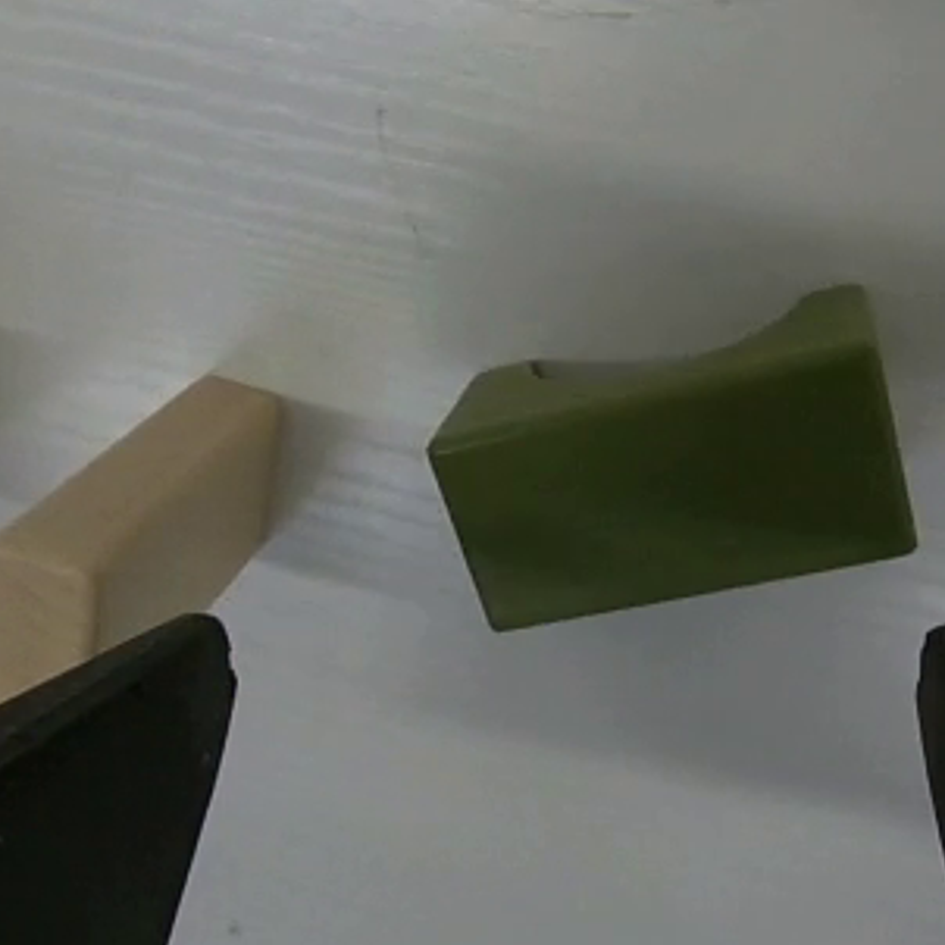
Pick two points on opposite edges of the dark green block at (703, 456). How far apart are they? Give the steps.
Physical size ≈ 5.9 cm
Opposite edges: (448, 511), (891, 416)
Apparent size = sqrt((891 - 448)^2 + (511 - 416)^2) = 453 px
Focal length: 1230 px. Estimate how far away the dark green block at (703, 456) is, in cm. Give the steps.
Depth = focal length * physical size / apparent size = 1230 * 5.9 / 453 = 16.0 cm
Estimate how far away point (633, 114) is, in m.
0.169
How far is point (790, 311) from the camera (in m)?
0.177
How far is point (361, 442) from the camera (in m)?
0.195
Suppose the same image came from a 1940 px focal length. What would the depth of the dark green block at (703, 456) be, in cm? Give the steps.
Depth = focal length * physical size / apparent size = 1940 * 5.9 / 453 = 25.3 cm
